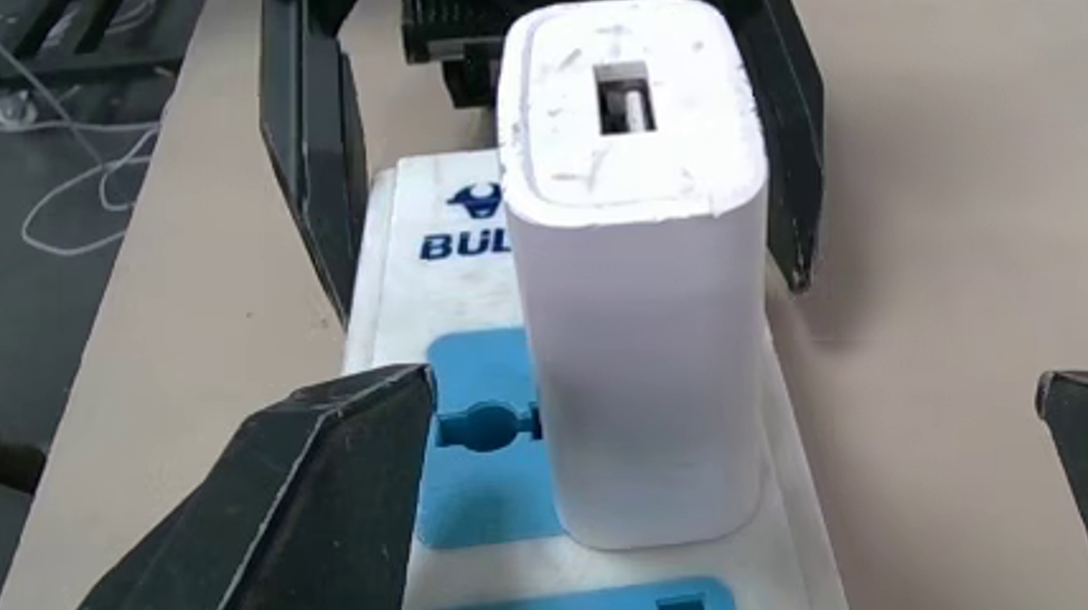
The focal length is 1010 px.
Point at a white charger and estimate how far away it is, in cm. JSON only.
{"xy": [634, 158], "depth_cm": 9.6}
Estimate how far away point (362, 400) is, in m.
0.08
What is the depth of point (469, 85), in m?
0.22
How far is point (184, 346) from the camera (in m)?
0.19
